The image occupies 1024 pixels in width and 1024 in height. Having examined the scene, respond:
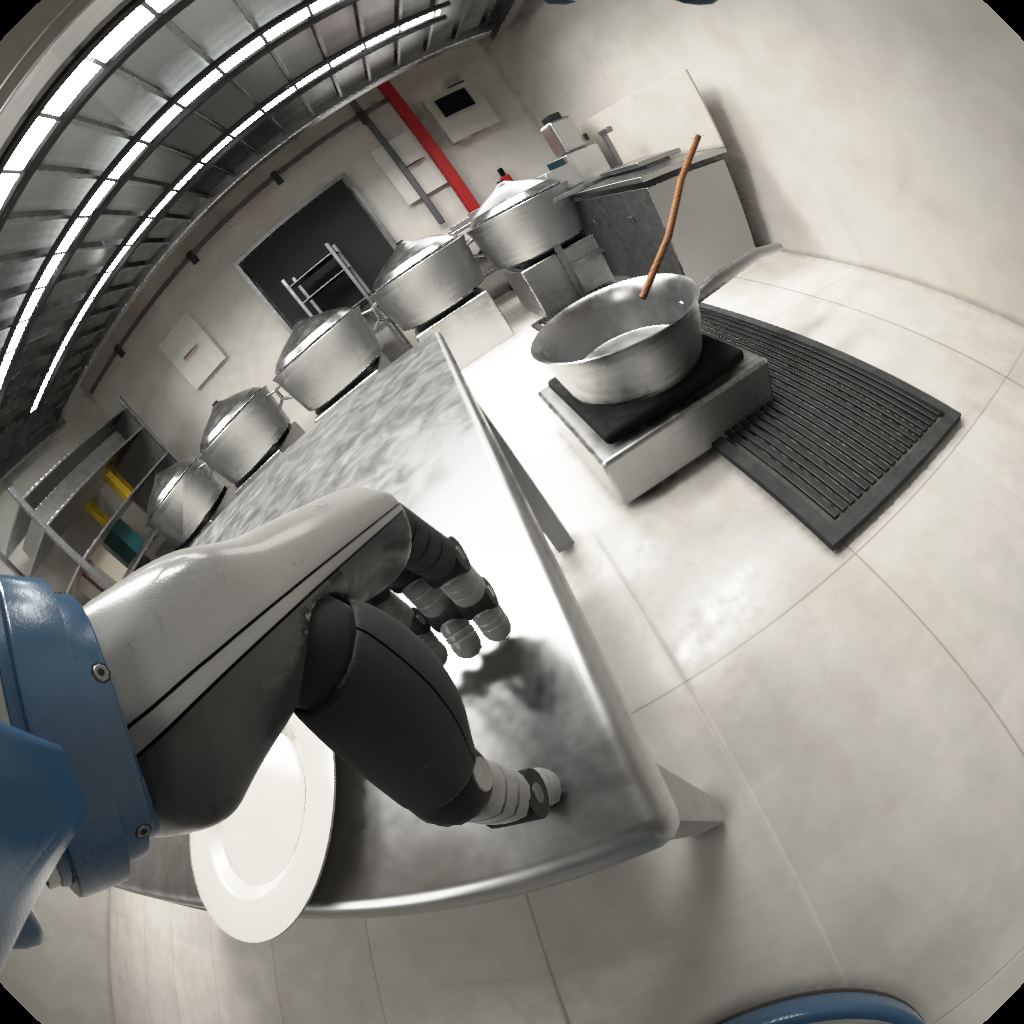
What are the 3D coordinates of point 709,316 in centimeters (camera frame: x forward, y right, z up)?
(196.4, 108.9, 107.8)

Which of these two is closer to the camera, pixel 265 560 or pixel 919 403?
pixel 265 560

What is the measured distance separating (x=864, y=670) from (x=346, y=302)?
5.454 meters

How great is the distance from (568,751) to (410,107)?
19.008 feet

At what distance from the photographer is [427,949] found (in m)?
0.695

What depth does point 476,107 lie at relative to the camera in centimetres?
319.5

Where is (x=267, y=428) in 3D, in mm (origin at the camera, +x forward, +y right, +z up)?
(3321, -2224, 760)

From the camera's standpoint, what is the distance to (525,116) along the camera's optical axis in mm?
3489

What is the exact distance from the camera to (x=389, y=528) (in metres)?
0.145

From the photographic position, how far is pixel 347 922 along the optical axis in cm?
82.2

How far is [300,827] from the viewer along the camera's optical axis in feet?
0.735

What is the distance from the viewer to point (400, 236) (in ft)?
13.504

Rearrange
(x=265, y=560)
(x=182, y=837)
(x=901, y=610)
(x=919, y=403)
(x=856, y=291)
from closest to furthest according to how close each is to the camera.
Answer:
1. (x=265, y=560)
2. (x=182, y=837)
3. (x=901, y=610)
4. (x=919, y=403)
5. (x=856, y=291)

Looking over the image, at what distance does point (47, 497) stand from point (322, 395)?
115.27 inches

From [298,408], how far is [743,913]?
19.737 feet

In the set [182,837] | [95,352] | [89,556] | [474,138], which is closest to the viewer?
[182,837]

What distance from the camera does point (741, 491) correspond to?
124.1 cm

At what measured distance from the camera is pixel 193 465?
336.1 centimetres

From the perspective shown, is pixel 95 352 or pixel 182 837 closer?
pixel 182 837

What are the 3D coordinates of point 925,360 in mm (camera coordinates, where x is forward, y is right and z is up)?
(1041, 1703, 624)

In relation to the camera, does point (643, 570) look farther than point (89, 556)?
No

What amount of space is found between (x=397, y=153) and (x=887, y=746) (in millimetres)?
5851

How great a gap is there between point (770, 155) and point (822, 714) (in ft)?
9.837
